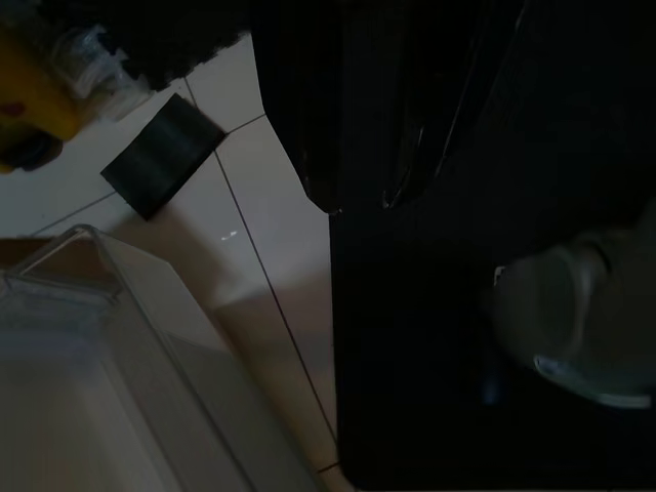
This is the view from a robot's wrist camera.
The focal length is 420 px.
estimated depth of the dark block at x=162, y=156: 64.8 cm
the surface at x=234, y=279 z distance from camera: 64.2 cm
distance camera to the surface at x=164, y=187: 64.8 cm
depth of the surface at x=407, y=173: 8.4 cm
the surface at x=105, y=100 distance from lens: 62.4 cm
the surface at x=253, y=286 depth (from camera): 64.8 cm
